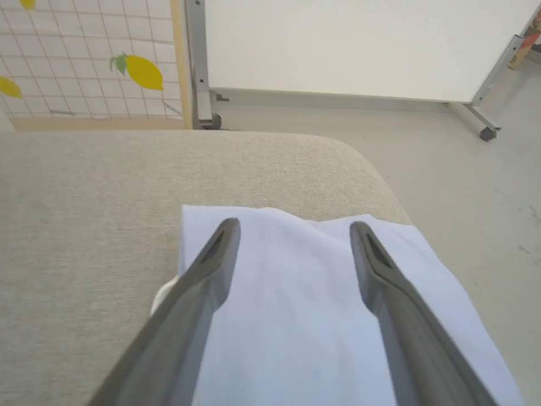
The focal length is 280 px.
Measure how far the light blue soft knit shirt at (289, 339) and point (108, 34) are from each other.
777 mm.

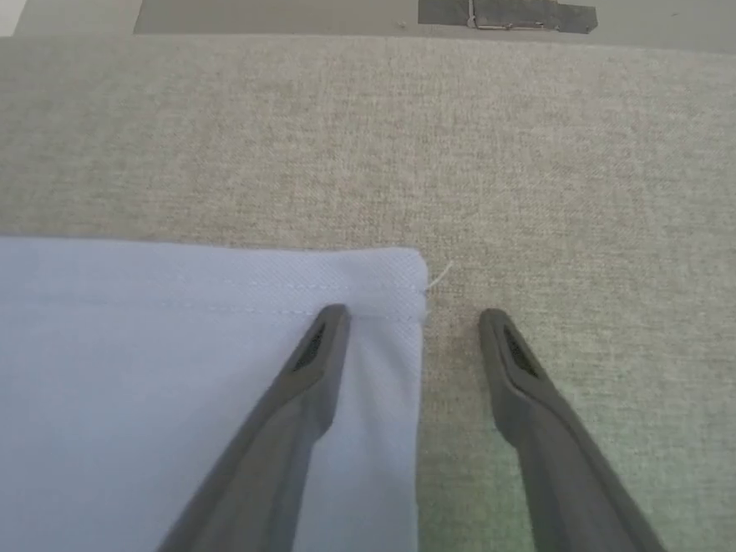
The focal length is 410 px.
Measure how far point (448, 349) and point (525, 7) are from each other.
657 mm.

